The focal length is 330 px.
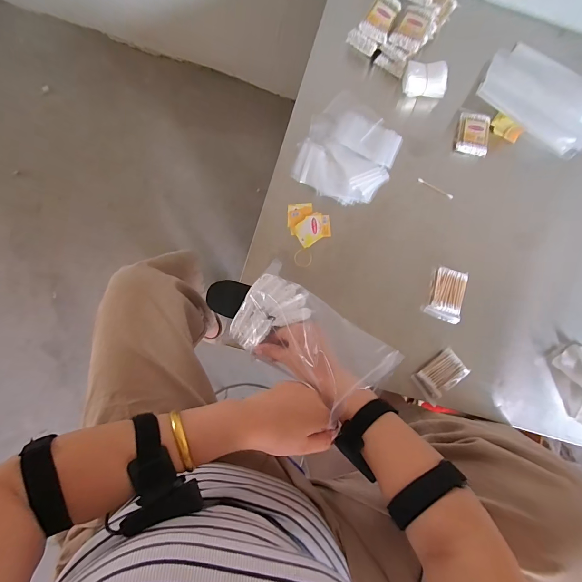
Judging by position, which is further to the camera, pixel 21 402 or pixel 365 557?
pixel 21 402

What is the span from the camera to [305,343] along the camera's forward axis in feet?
1.420

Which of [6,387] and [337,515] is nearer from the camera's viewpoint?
[337,515]

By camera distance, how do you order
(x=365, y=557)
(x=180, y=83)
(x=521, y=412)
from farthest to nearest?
(x=180, y=83) > (x=521, y=412) > (x=365, y=557)

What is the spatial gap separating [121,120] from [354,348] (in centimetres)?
106.7

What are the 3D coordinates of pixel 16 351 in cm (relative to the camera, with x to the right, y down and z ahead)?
(-78.6, 17.4, 93.2)

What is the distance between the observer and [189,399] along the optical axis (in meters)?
0.466

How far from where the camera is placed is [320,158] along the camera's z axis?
57.7cm

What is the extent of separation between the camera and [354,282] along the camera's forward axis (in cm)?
59.7

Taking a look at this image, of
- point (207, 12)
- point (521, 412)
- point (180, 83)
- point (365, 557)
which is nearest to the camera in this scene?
point (365, 557)

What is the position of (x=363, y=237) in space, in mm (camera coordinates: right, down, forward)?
(133, -97, 597)

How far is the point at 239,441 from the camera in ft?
1.103

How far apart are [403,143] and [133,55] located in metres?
0.941

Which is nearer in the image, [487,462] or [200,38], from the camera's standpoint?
[487,462]

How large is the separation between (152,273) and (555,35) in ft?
2.958

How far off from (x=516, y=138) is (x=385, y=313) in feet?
1.342

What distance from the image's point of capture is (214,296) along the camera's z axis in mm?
566

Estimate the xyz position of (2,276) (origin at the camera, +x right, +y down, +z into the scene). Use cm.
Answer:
(-80.4, -4.2, 90.7)

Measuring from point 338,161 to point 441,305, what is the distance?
12.27 inches

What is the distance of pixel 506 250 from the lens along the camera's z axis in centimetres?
64.8

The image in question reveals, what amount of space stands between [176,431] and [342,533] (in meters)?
0.243

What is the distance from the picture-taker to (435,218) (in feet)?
1.939

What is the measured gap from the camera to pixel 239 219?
1.036 metres
